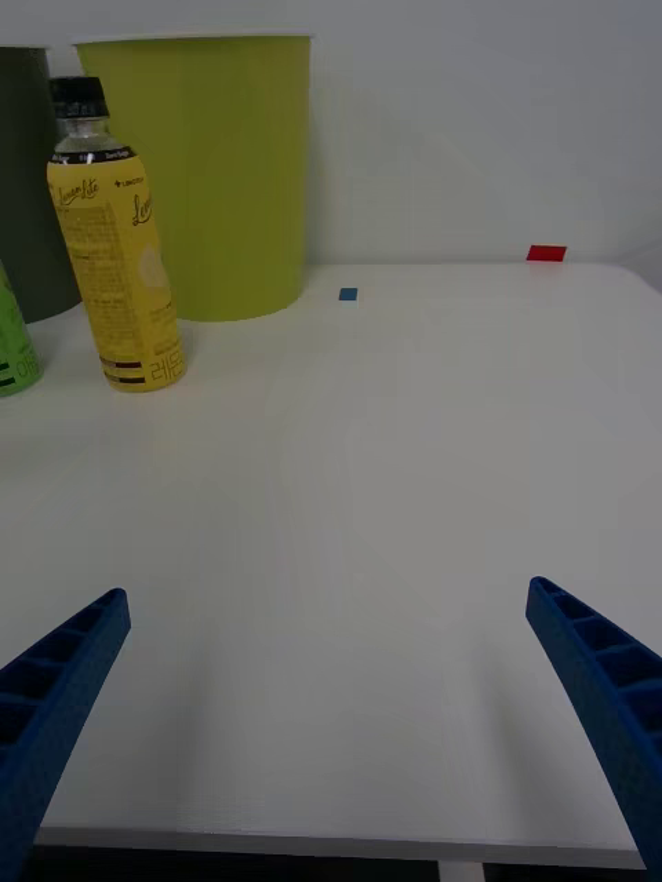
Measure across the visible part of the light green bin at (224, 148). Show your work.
True span ≈ 23.0 cm
Opposite edges: (193, 38), (200, 319)
Apparent span = √((200 − 193)² + (319 − 38)²) = 281 px
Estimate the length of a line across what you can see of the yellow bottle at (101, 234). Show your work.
True span ≈ 5.9 cm
Opposite edges: (67, 243), (154, 222)
Apparent span = √((154 − 67)² + (243 − 222)²) = 89 px
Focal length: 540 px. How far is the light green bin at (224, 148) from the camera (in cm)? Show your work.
Depth = focal length × true span / apparent span = 540 × 23.0 / 281 = 44.2 cm
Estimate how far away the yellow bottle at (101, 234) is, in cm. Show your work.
Depth = focal length × true span / apparent span = 540 × 5.9 / 89 = 35.8 cm
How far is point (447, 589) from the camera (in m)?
0.263
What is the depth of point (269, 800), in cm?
19.0
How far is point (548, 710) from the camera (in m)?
0.213
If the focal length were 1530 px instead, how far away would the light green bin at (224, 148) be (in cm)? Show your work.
Depth = focal length × true span / apparent span = 1530 × 23.0 / 281 = 125.2 cm
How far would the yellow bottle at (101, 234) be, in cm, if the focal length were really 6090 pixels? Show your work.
Depth = focal length × true span / apparent span = 6090 × 5.9 / 89 = 403.7 cm
